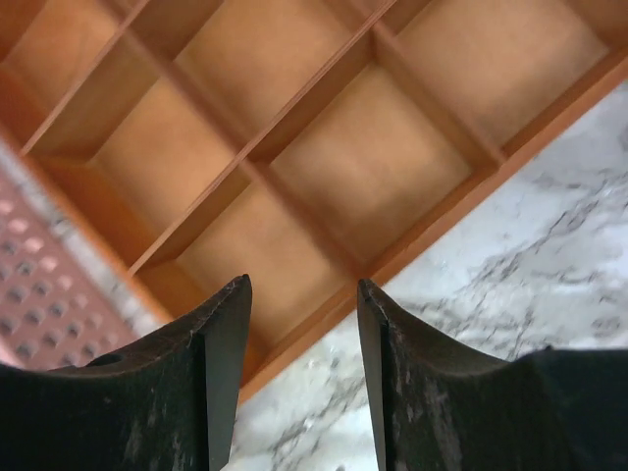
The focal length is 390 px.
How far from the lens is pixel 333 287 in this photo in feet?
0.730

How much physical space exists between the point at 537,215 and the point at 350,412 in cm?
15.8

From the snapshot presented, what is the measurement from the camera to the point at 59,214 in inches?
9.84

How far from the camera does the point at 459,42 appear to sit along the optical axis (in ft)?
0.646

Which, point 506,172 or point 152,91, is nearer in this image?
point 506,172

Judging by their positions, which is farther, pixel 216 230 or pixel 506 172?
pixel 216 230

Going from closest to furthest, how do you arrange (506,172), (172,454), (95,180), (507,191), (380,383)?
(172,454) < (380,383) < (506,172) < (507,191) < (95,180)

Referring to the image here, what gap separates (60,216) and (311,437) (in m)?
0.217

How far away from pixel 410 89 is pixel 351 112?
0.112ft

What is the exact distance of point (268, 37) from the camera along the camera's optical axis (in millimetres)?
209

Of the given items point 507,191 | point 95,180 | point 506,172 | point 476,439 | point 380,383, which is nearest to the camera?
point 476,439

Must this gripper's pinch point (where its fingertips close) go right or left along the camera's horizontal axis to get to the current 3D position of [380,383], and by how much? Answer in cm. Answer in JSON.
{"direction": "right", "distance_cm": 2.1}

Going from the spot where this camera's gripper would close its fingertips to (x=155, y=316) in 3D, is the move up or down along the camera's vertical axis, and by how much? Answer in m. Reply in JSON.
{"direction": "down", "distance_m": 0.020}

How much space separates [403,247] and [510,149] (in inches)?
2.55

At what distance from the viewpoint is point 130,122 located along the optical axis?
226mm

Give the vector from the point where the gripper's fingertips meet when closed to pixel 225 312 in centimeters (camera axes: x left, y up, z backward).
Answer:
(2.1, -0.2, 3.9)

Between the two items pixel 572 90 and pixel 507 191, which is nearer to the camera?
pixel 572 90

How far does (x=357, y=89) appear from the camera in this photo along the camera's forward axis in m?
0.207

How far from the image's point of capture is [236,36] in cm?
21.0

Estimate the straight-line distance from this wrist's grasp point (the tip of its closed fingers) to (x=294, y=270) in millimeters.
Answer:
77

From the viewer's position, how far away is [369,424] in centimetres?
23.5

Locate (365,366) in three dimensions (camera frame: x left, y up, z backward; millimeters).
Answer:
(-16, -42, -125)

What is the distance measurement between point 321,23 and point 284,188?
92mm

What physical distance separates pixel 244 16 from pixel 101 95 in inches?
3.45

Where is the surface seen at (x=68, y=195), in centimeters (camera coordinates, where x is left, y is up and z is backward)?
(13.0, 2.2, -20.0)

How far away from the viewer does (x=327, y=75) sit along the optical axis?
0.173 meters

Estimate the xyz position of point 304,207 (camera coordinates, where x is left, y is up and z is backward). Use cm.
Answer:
(0.7, 1.7, -21.2)
